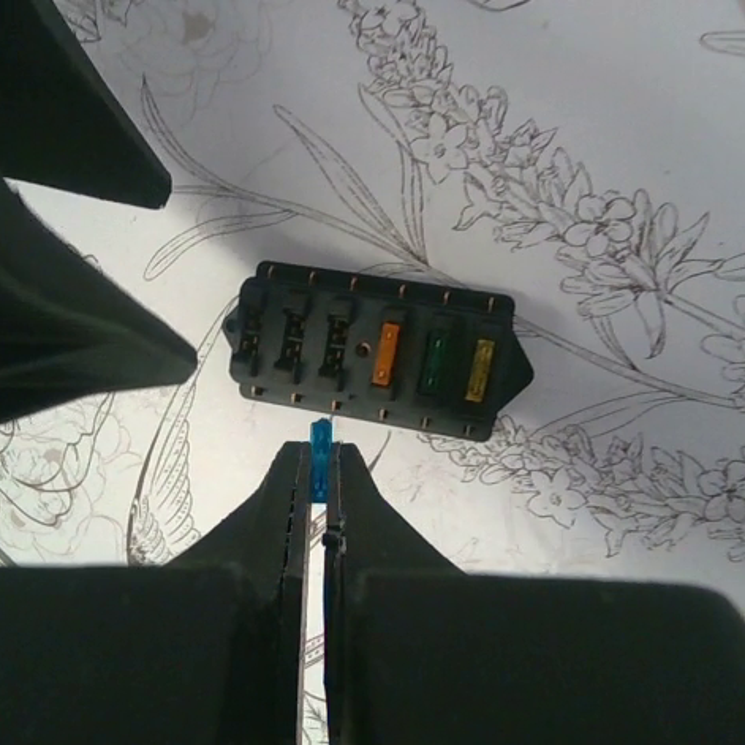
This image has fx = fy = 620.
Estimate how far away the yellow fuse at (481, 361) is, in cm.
19.7
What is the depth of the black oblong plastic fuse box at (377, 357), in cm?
21.7
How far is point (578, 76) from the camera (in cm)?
21.1
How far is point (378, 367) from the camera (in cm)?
19.9
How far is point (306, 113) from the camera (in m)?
0.23
